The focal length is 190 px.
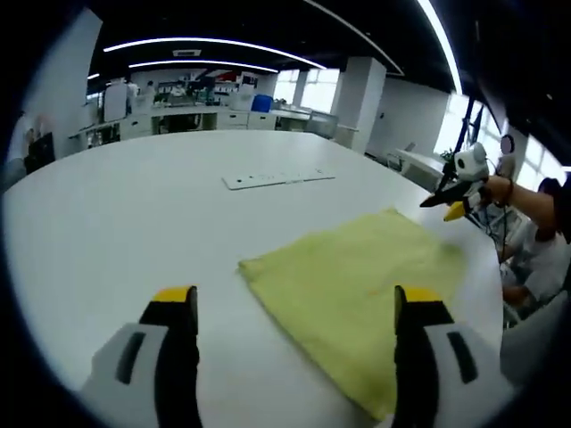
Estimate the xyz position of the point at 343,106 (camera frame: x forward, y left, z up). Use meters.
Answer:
(4.044, -1.220, 2.568)

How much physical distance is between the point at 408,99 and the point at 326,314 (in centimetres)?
552.0

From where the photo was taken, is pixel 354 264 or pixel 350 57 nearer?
pixel 354 264

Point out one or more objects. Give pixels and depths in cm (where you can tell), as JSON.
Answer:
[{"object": "white table", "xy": [134, 206], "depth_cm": 23.8}, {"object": "seated person", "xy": [539, 258]}, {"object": "yellow-green cloth", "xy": [357, 285], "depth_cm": 20.5}, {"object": "thin white strip", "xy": [278, 178], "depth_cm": 42.6}]

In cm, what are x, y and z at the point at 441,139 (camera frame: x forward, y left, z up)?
(331.4, -361.0, 173.5)

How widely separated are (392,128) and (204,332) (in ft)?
17.992

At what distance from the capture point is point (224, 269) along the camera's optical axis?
0.193m

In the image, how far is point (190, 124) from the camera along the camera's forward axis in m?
2.581

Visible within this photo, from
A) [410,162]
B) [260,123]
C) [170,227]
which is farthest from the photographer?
[260,123]

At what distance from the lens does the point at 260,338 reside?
0.136 m

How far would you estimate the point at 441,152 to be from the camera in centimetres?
339.2

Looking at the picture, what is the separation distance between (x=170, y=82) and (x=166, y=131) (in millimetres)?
3567

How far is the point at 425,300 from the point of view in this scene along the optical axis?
0.077 meters

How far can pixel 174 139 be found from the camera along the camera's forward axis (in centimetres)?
59.4

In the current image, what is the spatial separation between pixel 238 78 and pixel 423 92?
18.726ft

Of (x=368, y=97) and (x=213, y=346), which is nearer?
(x=213, y=346)

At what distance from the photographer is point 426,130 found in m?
3.560

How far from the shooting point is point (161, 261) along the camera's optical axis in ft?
0.574
